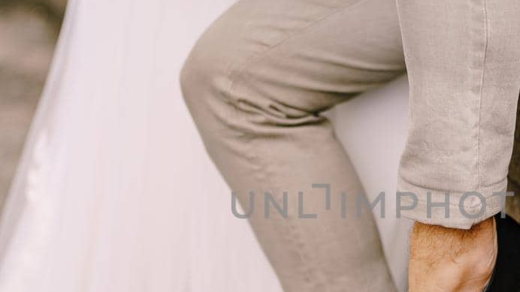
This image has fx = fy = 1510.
### Report the depth value at the rolled trouser cuff located at x=451, y=204. [m]
1.46m.

